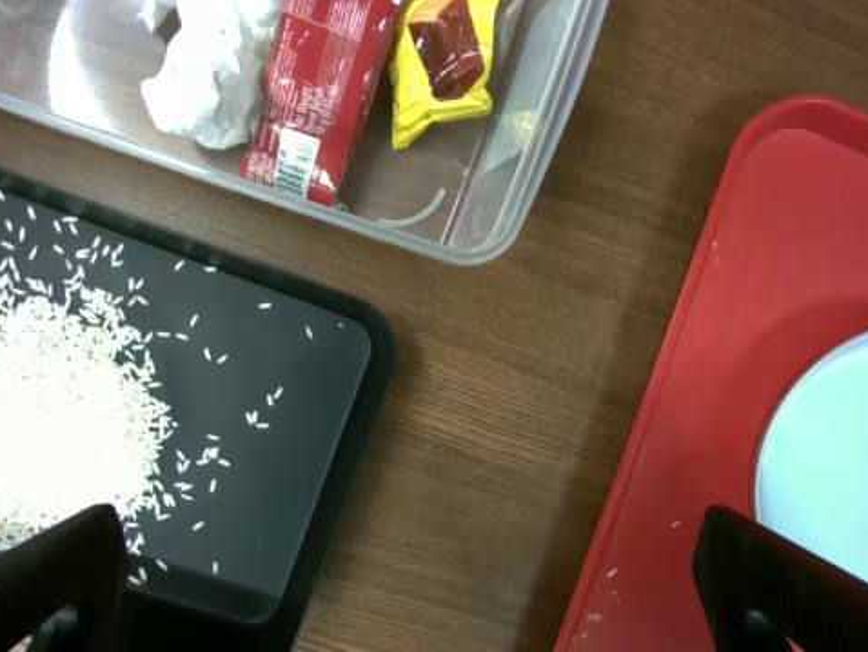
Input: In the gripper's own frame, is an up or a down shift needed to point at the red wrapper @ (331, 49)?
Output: up
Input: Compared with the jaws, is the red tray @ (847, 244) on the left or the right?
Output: right
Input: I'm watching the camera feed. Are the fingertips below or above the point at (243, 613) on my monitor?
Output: above
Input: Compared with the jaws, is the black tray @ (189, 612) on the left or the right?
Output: left
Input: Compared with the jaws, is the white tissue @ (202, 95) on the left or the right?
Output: left
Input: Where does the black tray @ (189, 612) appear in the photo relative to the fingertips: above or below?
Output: below
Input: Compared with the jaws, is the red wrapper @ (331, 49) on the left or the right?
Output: left
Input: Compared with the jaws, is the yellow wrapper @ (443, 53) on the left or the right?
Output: right
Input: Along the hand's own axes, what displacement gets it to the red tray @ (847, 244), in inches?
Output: 9.5 in to the right / 1.2 in down / 9.6 in forward
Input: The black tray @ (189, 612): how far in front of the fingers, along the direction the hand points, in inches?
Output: 5.0 in
